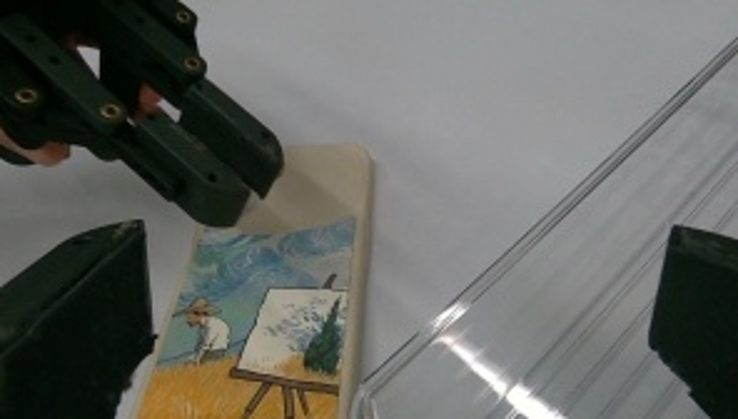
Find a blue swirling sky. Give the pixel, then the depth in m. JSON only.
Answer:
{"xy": [280, 260], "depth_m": 0.226}

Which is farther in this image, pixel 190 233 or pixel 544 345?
pixel 190 233

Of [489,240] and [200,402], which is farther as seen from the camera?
[489,240]

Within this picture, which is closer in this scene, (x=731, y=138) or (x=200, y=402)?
(x=200, y=402)

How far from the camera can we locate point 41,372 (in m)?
0.061

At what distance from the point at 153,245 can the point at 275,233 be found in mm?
70

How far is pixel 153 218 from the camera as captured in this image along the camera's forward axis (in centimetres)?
27.6

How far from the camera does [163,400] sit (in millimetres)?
190

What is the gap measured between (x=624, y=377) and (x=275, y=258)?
0.447ft

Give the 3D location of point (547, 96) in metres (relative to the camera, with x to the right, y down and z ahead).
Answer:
(0.095, -0.061, 0.294)

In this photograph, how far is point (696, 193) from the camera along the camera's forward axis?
0.765 feet

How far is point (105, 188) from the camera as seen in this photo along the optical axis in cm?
30.0

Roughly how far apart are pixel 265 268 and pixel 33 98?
0.106m

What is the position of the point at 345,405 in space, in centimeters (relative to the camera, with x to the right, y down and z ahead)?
(-0.8, 6.5, 18.0)

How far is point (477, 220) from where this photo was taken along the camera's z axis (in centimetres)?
24.1

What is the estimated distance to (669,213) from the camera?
0.749ft

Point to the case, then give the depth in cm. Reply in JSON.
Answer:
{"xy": [617, 275], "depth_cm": 21.2}

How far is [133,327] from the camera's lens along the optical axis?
0.082 m

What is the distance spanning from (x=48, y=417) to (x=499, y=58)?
309 millimetres
